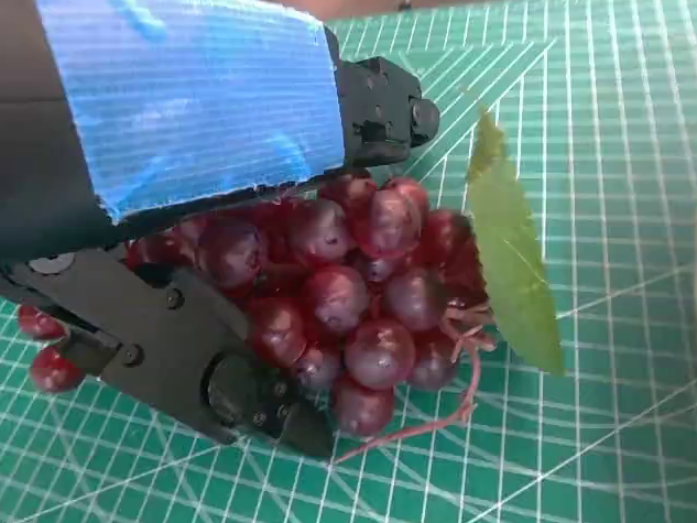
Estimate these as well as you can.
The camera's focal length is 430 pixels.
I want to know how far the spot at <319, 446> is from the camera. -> 115 mm
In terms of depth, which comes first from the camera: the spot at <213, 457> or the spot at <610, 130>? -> the spot at <213, 457>
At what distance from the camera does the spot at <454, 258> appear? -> 123 mm
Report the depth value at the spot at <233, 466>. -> 130 mm
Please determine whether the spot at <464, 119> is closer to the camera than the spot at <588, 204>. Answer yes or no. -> no
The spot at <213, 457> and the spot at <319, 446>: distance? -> 40 mm
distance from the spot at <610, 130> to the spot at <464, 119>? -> 58 mm
